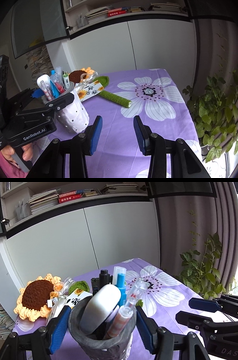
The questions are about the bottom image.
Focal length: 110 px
> Planning a pinch grasp on the white rounded case at pixel (101, 307): how wide is it?
1) 31 millimeters
2) 16 millimeters
2
> In terms of depth, which comes first from the camera: the white rounded case at pixel (101, 307) or the crochet sunflower at pixel (36, 298)?
1) the white rounded case
2) the crochet sunflower
1
